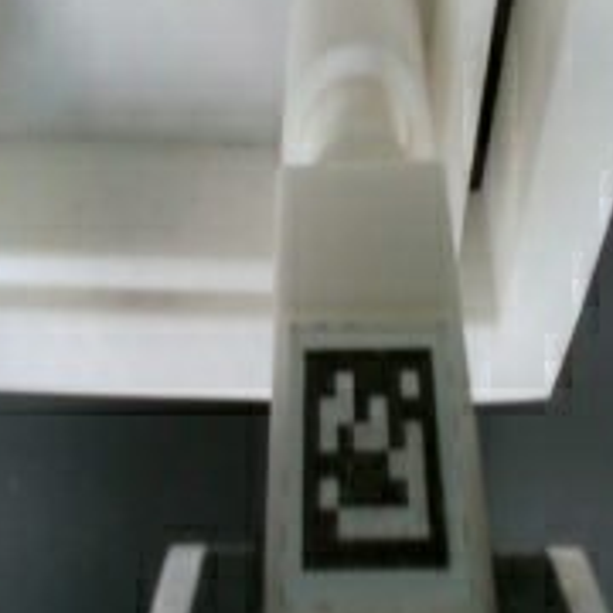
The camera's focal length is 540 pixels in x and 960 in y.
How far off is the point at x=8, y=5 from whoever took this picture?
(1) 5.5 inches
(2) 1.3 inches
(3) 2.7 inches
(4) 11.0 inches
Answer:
1
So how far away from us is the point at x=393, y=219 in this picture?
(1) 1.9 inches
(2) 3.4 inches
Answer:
2
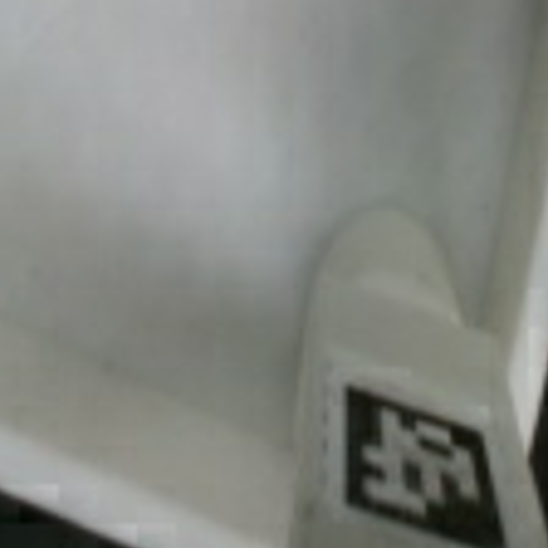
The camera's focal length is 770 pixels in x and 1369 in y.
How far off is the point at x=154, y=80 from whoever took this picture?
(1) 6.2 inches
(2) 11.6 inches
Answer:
1
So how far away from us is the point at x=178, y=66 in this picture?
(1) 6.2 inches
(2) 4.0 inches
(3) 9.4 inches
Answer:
1
